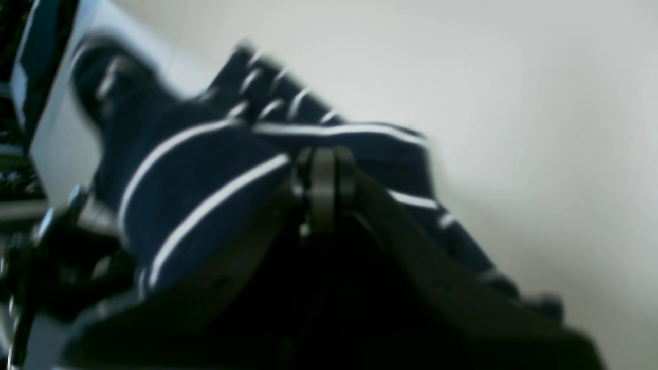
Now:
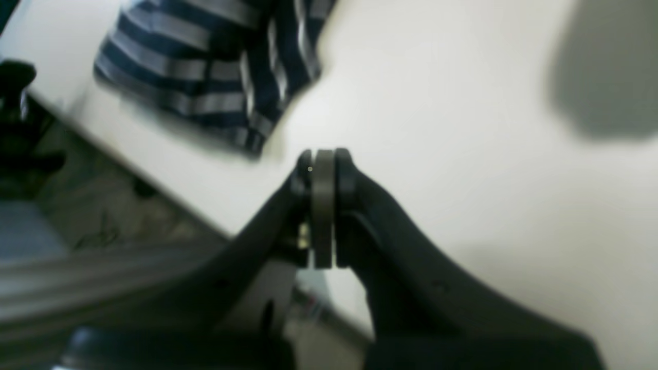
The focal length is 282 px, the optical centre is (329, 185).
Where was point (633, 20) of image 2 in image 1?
out of view
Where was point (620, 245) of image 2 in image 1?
out of view
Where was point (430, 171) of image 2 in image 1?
out of view
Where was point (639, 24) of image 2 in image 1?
out of view
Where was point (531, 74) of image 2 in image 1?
out of view
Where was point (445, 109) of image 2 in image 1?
out of view
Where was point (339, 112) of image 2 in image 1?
out of view
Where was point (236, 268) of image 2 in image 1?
on the gripper
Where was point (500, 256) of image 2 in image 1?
out of view
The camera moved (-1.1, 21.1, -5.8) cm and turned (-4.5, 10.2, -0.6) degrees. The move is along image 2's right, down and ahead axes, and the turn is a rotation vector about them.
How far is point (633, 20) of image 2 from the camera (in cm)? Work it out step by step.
Match in image 1: out of view, so can't triangulate
Depth: about 14.9 cm
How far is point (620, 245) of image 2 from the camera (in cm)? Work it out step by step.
Match in image 1: out of view, so can't triangulate
Depth: about 15.0 cm
